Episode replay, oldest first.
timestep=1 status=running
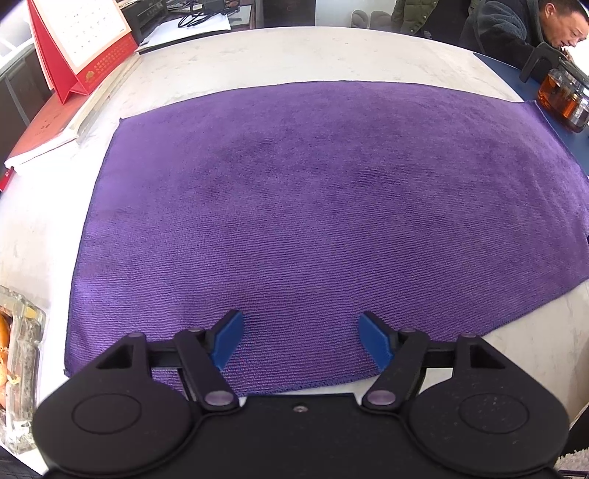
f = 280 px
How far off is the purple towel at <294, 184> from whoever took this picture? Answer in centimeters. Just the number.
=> 21
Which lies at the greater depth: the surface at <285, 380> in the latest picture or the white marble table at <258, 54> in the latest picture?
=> white marble table at <258, 54> in the latest picture
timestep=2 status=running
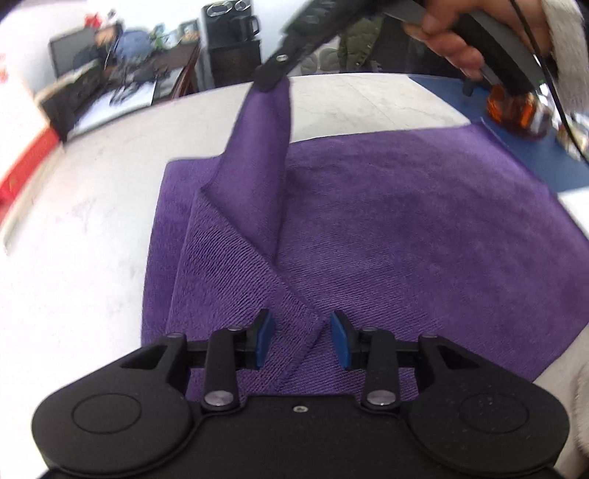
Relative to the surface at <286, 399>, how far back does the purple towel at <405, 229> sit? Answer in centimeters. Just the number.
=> 15
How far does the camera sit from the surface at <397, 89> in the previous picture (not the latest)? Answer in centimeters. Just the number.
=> 29
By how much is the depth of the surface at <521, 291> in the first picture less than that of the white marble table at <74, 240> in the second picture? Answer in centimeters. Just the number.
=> 5
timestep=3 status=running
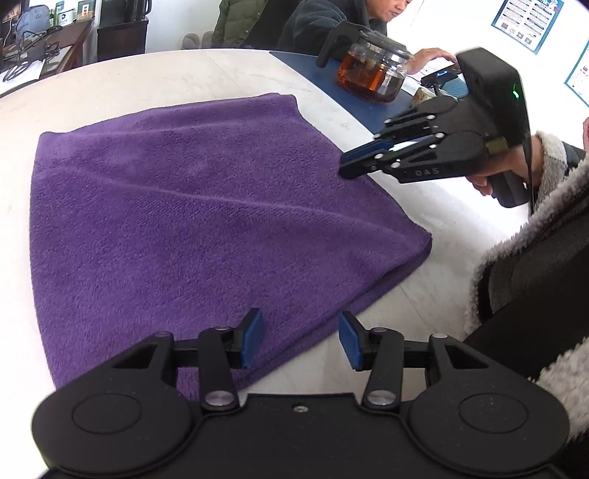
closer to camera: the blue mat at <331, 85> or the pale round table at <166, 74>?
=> pale round table
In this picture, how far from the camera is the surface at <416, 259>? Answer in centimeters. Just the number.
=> 24
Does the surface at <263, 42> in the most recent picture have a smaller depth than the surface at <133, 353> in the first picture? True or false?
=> False.
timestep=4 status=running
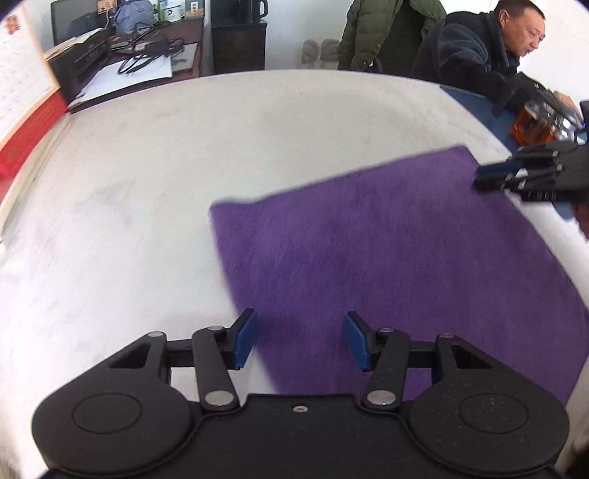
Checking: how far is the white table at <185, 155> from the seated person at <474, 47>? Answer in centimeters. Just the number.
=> 87
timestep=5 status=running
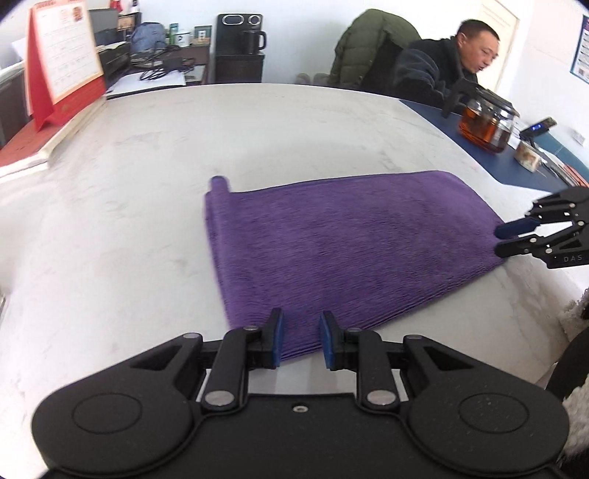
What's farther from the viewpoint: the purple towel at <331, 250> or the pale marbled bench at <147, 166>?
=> pale marbled bench
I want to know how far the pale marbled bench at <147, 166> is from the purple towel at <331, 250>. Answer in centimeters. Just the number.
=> 23
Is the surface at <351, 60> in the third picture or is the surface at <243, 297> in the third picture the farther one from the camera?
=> surface at <351, 60> in the third picture
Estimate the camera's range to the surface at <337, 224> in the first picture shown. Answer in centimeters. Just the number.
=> 20
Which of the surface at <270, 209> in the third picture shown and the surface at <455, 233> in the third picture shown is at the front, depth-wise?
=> surface at <270, 209> in the third picture shown
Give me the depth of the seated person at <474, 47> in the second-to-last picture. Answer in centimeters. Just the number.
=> 52
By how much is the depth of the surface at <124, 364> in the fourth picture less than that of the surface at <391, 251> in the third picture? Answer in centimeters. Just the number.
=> 16
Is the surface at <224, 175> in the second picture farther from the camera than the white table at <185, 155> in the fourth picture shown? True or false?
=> False.
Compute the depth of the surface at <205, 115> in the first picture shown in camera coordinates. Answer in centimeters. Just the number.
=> 26
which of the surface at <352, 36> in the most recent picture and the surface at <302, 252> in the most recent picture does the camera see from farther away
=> surface at <352, 36> in the most recent picture
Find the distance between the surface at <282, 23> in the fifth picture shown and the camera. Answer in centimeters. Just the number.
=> 141
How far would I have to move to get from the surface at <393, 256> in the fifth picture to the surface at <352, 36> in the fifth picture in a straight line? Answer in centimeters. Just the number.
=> 141
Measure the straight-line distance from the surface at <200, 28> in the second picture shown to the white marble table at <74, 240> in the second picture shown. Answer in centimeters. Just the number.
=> 174
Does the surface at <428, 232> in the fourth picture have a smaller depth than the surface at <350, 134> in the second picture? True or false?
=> True.
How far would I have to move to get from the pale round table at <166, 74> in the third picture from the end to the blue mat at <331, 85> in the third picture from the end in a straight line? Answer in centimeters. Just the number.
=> 31
